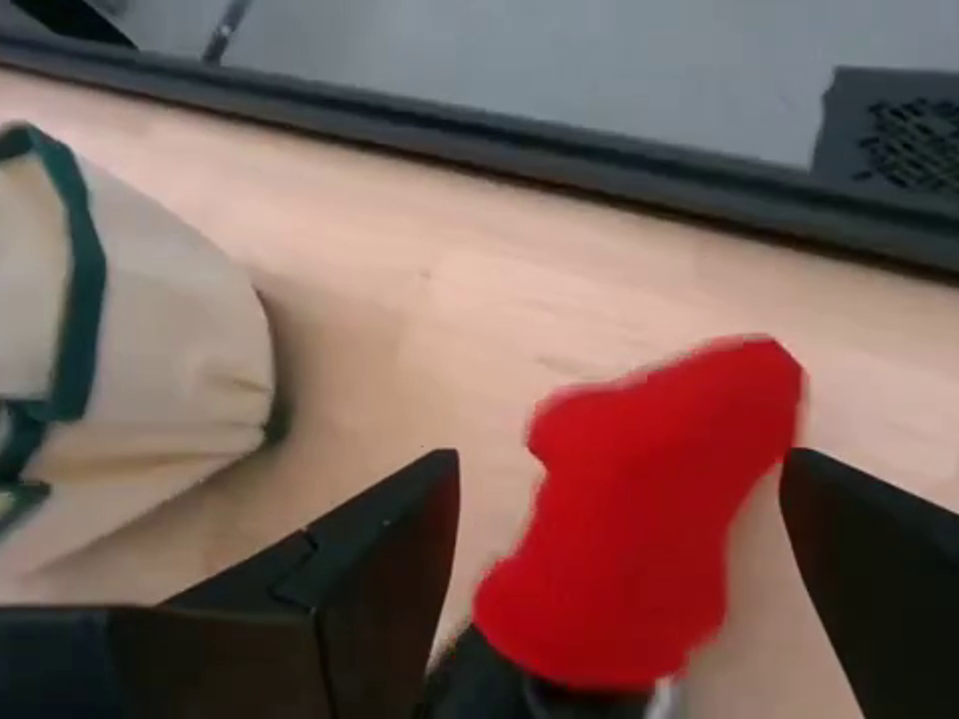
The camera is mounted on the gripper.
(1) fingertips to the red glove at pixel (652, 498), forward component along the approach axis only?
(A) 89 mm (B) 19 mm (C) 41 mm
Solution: C
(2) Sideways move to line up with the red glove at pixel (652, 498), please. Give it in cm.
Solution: right by 1.3 cm
